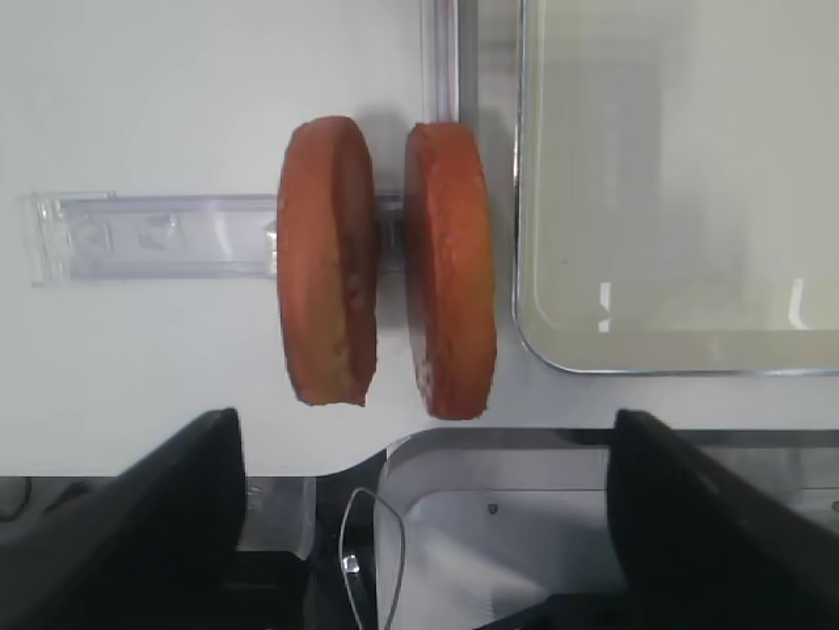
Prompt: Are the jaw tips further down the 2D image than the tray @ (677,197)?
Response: Yes.

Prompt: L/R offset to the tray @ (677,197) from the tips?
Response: 10.3 cm to the right.

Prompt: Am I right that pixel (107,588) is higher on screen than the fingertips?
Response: No.

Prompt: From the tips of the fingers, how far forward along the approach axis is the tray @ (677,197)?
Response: 15.0 cm in the pointing direction.

